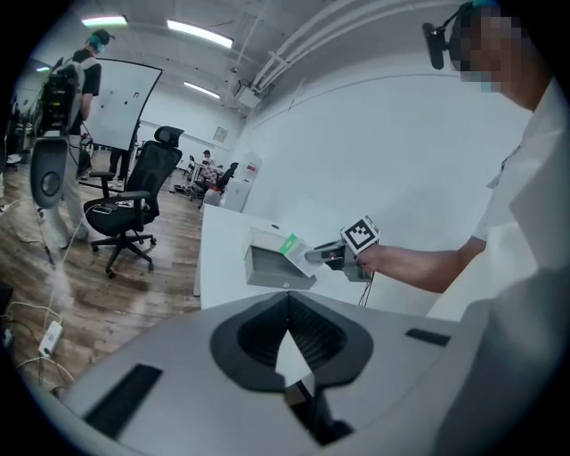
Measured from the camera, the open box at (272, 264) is 18.1 in away.
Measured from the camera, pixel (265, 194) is 57.4 in away.
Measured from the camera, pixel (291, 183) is 43.9 in away.
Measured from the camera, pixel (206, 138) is 161.2 in away.
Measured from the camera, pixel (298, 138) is 46.9 in away.
